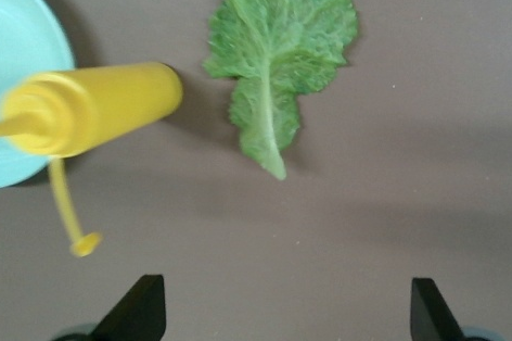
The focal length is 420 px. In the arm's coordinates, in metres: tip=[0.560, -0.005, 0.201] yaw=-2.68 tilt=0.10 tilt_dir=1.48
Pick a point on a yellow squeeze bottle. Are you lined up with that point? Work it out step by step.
Yellow squeeze bottle: at (62, 113)
Going straight down, the gripper lands at: (317, 155)
Gap right in the image ~ -0.122 m
Gap up in the image ~ 0.061 m
Image right, in the arm's axes = (cos(yaw), sin(yaw)) = (cos(-2.68), sin(-2.68)) = (-0.895, -0.445)
Image up, in the arm's axes = (-sin(yaw), cos(yaw)) = (0.445, -0.895)
Move = gap right * image right + gap up * image up = -0.122 * (-0.895, -0.445) + 0.061 * (0.445, -0.895) = (0.136, 0.000) m
Goal = tip + move = (0.560, -0.005) + (0.136, 0.000) = (0.696, -0.005) m
Distance to move = sqrt(0.136**2 + 0.000**2) = 0.136 m
Lined up (within 0.02 m)? 0.136 >= 0.02, so no
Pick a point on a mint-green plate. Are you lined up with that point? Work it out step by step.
Mint-green plate: at (18, 40)
Going straight down, the gripper lands at: (317, 155)
Gap right in the image ~ -0.247 m
Gap up in the image ~ 0.101 m
Image right, in the arm's axes = (cos(yaw), sin(yaw)) = (cos(-2.68), sin(-2.68)) = (-0.895, -0.445)
Image up, in the arm's axes = (-sin(yaw), cos(yaw)) = (0.445, -0.895)
Move = gap right * image right + gap up * image up = -0.247 * (-0.895, -0.445) + 0.101 * (0.445, -0.895) = (0.266, 0.020) m
Goal = tip + move = (0.560, -0.005) + (0.266, 0.020) = (0.826, 0.015) m
Distance to move = sqrt(0.266**2 + 0.020**2) = 0.267 m
Lined up (within 0.02 m)? 0.267 >= 0.02, so no
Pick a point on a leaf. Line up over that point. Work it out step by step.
Leaf: at (284, 24)
Going straight down, the gripper lands at: (317, 155)
Gap right in the image ~ -0.023 m
Gap up in the image ~ 0.110 m
Image right, in the arm's axes = (cos(yaw), sin(yaw)) = (cos(-2.68), sin(-2.68)) = (-0.895, -0.445)
Image up, in the arm's axes = (-sin(yaw), cos(yaw)) = (0.445, -0.895)
Move = gap right * image right + gap up * image up = -0.023 * (-0.895, -0.445) + 0.110 * (0.445, -0.895) = (0.070, -0.088) m
Goal = tip + move = (0.560, -0.005) + (0.070, -0.088) = (0.630, -0.093) m
Distance to move = sqrt(0.070**2 + (-0.088)**2) = 0.112 m
Lined up to begin with (within 0.02 m)? 0.112 >= 0.02, so no
